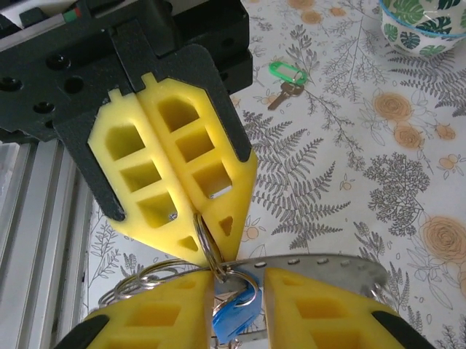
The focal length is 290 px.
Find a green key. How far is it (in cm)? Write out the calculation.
Location: (288, 73)
Edge pixels: (269, 65), (306, 80)
Apparent size = sqrt((306 - 269)^2 + (80 - 65)^2) = 40 px
Real size ≈ 4.8 cm
Distance = focal length * real size / apparent size = 290 * 4.8 / 40 = 34.8 cm
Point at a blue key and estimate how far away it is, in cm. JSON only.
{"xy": [231, 319], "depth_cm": 10.7}
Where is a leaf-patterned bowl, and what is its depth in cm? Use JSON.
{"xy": [439, 19], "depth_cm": 34.9}
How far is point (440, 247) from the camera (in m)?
0.236
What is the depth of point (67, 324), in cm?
22.4
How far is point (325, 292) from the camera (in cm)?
7.2
